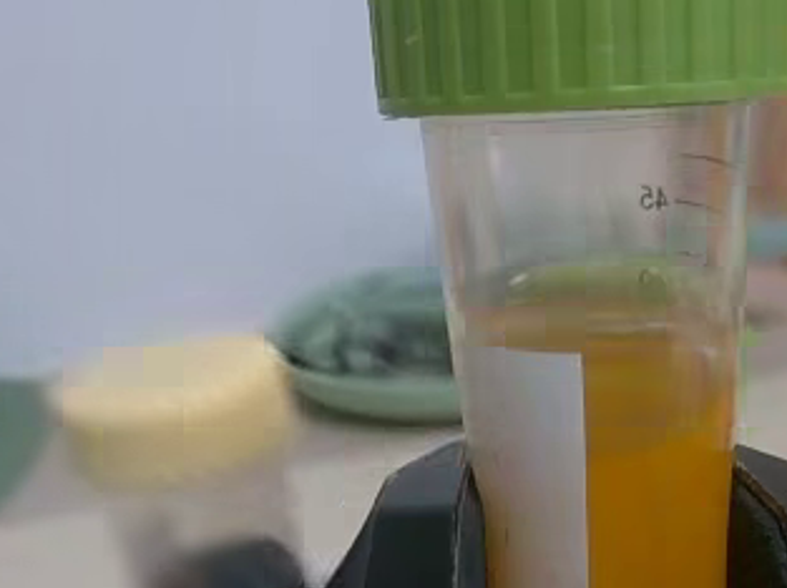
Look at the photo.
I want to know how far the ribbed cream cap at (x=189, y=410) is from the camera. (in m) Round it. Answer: From the viewpoint of this photo, the ribbed cream cap at (x=189, y=410) is 0.13 m away.
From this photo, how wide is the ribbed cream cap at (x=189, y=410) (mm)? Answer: The breadth of the ribbed cream cap at (x=189, y=410) is about 30 mm.
